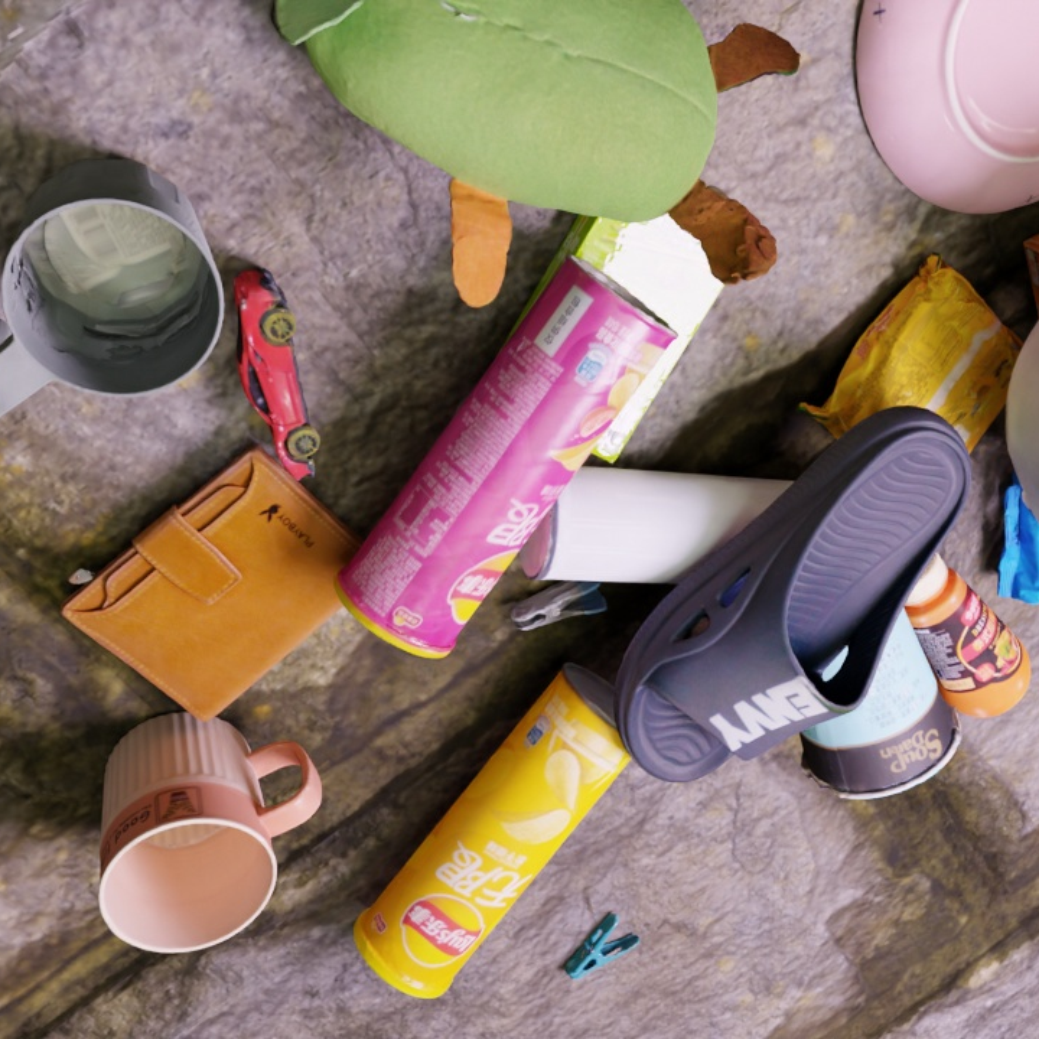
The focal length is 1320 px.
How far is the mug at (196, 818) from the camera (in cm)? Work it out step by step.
Edge pixels: (188, 712), (188, 952)
True size across the view ≈ 12.9 cm
Apparent size = 952 - 712 = 240 px
Depth = focal length · true size / apparent size = 1320 · 12.9 / 240 = 71.0 cm
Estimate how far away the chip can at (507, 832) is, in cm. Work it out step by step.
Edge pixels: (610, 687), (379, 977)
True size across the view ≈ 22.8 cm
Apparent size = √((610 - 379)² + (977 - 687)²) = 371 px
Depth = focal length · true size / apparent size = 1320 · 22.8 / 371 = 81.1 cm
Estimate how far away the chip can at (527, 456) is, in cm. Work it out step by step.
Edge pixels: (623, 294), (377, 637)
True size across the view ≈ 21.7 cm
Apparent size = √((623 - 377)² + (637 - 294)²) = 422 px
Depth = focal length · true size / apparent size = 1320 · 21.7 / 422 = 67.9 cm
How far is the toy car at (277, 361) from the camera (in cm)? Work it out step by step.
Edge pixels: (251, 267), (293, 477)
True size across the view ≈ 10.6 cm
Apparent size = √((293 - 251)² + (477 - 267)²) = 214 px
Depth = focal length · true size / apparent size = 1320 · 10.6 / 214 = 65.4 cm
